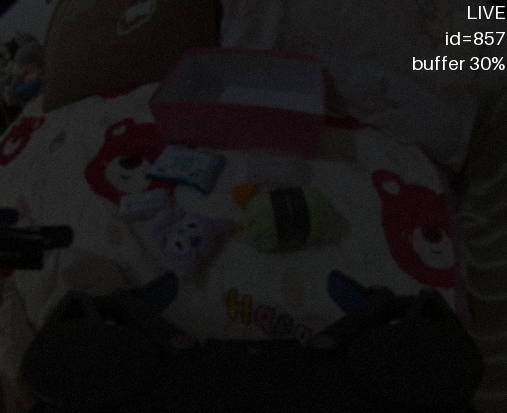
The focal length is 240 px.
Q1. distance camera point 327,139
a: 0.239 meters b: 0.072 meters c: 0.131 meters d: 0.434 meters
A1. d

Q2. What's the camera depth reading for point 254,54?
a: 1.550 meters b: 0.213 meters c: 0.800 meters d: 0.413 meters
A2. d

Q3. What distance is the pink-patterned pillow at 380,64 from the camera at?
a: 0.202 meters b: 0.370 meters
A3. b

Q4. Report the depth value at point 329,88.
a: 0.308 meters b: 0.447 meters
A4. b

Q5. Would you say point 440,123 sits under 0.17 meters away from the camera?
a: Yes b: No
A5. b

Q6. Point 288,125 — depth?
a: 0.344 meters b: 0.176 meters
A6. a

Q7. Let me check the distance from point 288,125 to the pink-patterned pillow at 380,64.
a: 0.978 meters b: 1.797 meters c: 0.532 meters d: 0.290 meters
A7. d

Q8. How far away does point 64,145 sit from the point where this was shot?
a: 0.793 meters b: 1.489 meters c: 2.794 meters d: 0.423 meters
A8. d

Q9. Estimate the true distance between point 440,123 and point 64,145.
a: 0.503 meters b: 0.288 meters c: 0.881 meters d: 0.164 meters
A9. c

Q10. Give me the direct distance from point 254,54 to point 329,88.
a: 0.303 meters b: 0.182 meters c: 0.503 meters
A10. b

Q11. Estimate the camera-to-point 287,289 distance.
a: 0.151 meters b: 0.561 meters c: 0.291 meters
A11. c

